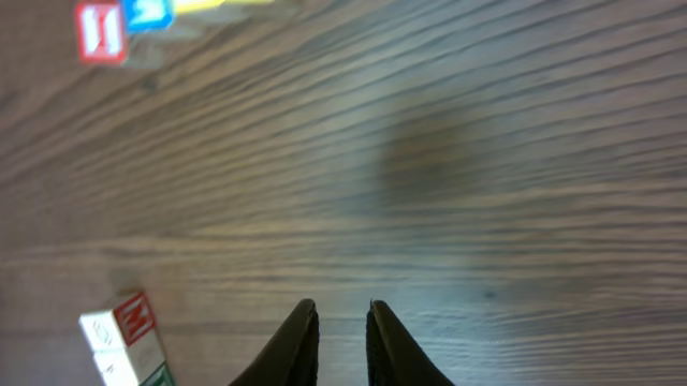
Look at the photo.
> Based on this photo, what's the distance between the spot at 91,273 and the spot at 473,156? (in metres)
0.296 metres
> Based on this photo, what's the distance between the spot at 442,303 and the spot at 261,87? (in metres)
0.171 metres
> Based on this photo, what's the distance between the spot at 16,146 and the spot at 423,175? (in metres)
0.300 metres
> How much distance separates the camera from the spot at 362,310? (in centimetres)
22.6 centimetres
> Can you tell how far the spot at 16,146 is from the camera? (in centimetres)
26.1 centimetres
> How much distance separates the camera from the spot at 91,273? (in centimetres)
27.4 centimetres
